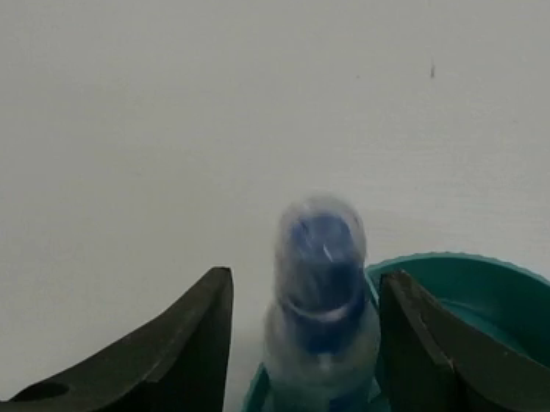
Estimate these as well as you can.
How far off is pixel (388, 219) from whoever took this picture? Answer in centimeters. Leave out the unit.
31.0
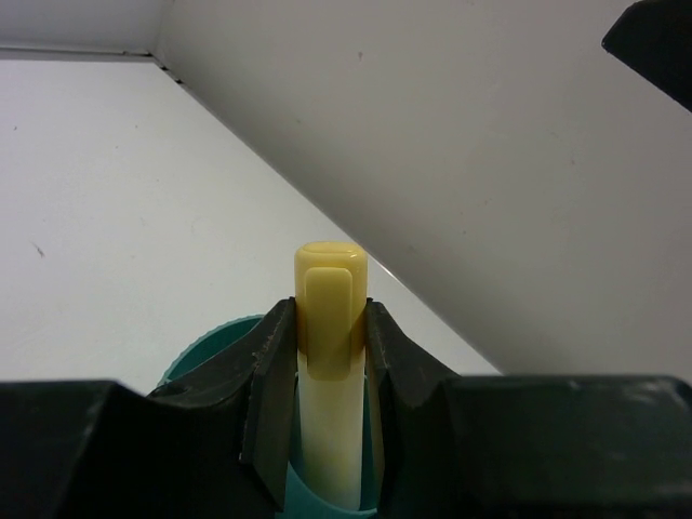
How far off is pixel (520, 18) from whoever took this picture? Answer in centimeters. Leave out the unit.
40.8
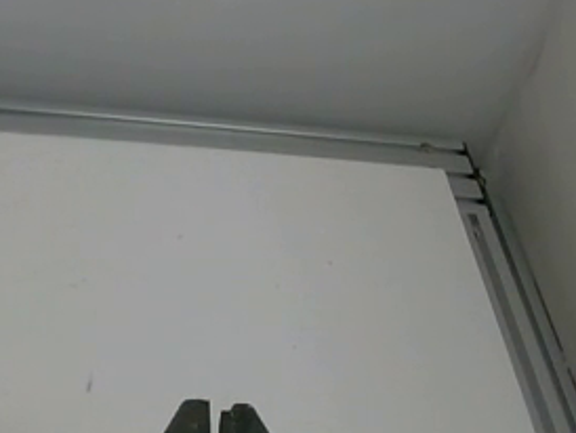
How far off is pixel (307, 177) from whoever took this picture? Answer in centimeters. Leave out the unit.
63.2
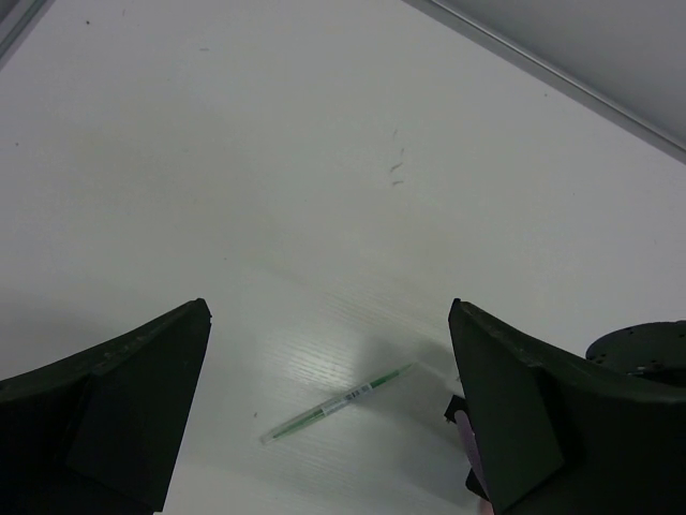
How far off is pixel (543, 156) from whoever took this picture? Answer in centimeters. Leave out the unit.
50.9
